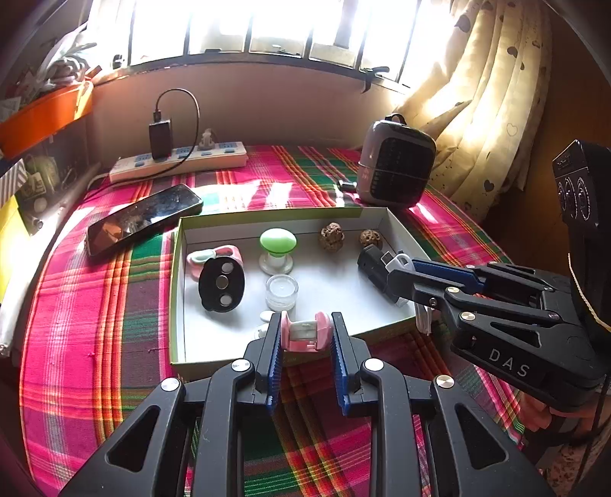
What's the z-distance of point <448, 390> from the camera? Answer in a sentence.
I'd estimate 5.9 centimeters.
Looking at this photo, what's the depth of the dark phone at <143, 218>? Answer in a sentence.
That's 23.2 centimeters.
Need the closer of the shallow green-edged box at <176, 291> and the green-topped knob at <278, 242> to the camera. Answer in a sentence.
The shallow green-edged box is nearer the lens.
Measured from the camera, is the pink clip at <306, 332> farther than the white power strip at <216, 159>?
No.
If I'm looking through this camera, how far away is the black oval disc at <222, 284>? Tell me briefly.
Estimated at 17.3 centimeters.
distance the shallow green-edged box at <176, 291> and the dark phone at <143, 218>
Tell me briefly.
Around 13.8 centimeters.
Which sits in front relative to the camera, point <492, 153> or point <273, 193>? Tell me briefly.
Point <273, 193>, by the look of it.
